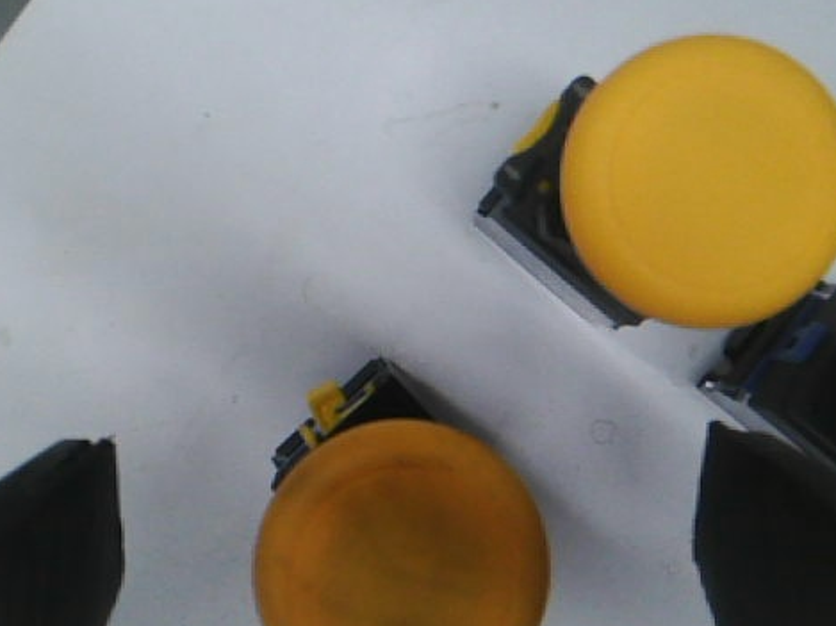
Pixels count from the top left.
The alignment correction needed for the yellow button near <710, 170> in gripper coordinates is 1.6 inches right and 1.8 inches up.
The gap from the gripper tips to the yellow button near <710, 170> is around 2.5 inches.
